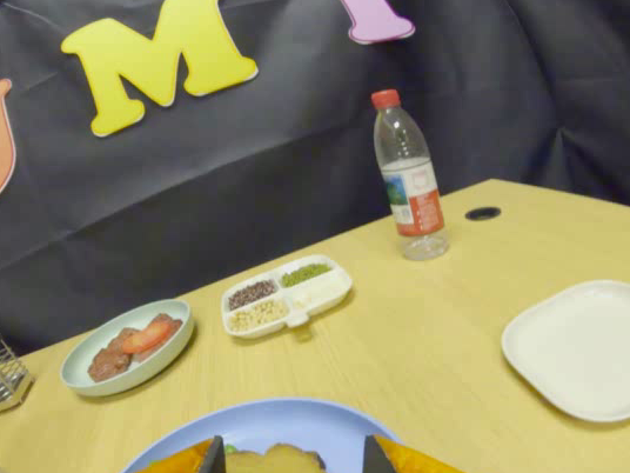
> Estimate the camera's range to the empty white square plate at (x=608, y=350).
Somewhere near 194 mm.
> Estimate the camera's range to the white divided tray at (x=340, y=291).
Somewhere near 439 mm.
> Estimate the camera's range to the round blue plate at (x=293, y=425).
Somewhere near 230 mm.
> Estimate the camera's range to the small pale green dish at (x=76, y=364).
Somewhere near 418 mm.
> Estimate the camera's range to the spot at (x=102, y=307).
Somewhere near 697 mm.
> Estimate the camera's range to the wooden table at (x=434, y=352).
Somewhere near 288 mm.
